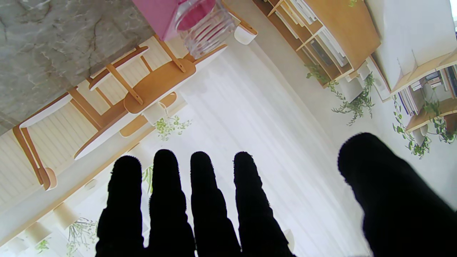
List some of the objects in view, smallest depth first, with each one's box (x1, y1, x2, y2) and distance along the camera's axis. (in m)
- clear plastic cup: [175, 0, 236, 59]; 0.157 m
- beige pendant lamp: [7, 237, 28, 256]; 0.383 m
- green potted plant: [35, 239, 49, 254]; 0.395 m
- beige pendant lamp: [25, 222, 52, 247]; 0.396 m
- beige pendant lamp: [53, 202, 79, 230]; 0.412 m
- green potted plant: [67, 217, 98, 257]; 0.413 m
- wooden chair: [12, 93, 80, 191]; 0.417 m
- green potted plant: [142, 165, 153, 194]; 0.420 m
- green potted plant: [154, 115, 191, 141]; 0.425 m
- beige pendant lamp: [283, 229, 295, 253]; 0.440 m
- green potted plant: [305, 65, 375, 126]; 0.509 m
- wooden bookshelf: [252, 0, 381, 81]; 0.513 m
- green potted plant: [392, 95, 432, 159]; 0.633 m
- book: [440, 69, 450, 91]; 0.712 m
- wooden bookshelf: [406, 99, 457, 132]; 0.723 m

